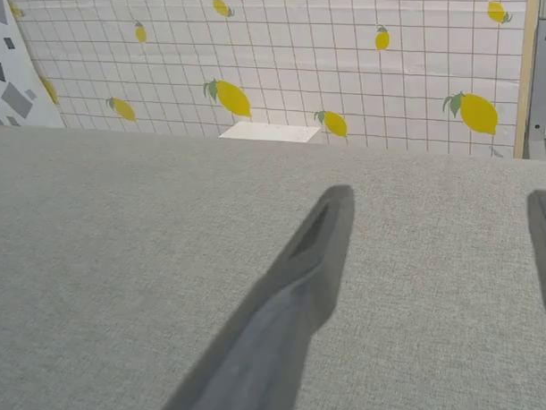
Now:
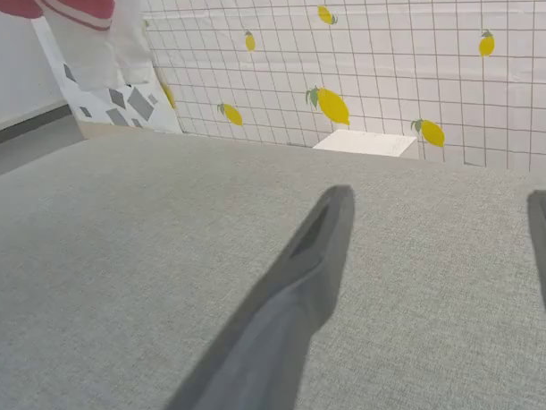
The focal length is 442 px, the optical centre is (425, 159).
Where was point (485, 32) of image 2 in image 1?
[380, 28]
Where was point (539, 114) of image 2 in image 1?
[433, 103]
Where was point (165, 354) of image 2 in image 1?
[67, 314]
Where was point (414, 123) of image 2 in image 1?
[317, 115]
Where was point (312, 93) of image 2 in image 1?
[210, 86]
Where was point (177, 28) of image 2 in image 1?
[58, 18]
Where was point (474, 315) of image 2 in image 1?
[345, 261]
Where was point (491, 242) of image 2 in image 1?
[365, 206]
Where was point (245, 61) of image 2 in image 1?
[136, 53]
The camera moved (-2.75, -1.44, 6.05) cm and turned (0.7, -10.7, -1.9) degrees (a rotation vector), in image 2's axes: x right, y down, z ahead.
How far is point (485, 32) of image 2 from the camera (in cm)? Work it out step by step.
In image 1: (380, 28)
Lens distortion: small
Corrected for the turn = (380, 28) rotated by (-0.7, 10.7, 1.9) degrees = (467, 34)
Disparity in x = 467 - 485 = -18 px
Pixels from centre = 467 - 425 = 42 px
Depth = (focal length * move right - pixels from centre * move ahead) / disparity = (442 * (-2.75) - 42 * 6.05) / (-18) = (-1215.5 - 254.1) / (-18) = -1469.6 / (-18) = 81.6 cm
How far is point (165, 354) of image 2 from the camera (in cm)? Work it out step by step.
In image 1: (67, 314)
Lens distortion: too large to triangulate
Estimated depth ~ 23.8 cm
